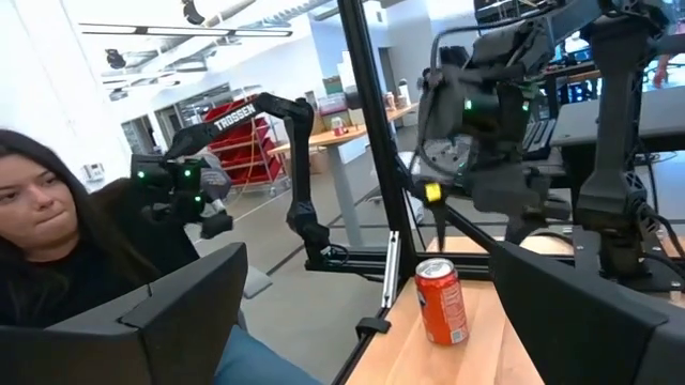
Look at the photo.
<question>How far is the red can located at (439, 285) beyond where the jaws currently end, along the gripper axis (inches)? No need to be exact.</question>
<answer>around 13 in</answer>
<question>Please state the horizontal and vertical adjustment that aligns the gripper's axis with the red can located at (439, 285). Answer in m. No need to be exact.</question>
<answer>right 0.13 m; down 0.24 m</answer>
